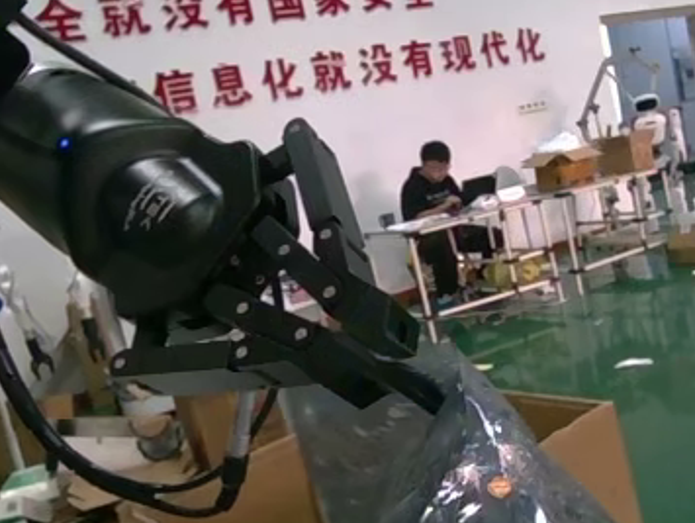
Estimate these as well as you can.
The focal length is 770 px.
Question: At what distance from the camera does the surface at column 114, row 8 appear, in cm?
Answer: 477.8 cm

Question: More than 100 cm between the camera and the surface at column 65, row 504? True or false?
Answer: True

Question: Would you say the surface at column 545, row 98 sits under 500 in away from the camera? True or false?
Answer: True

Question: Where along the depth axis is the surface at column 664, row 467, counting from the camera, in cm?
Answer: 241.0 cm

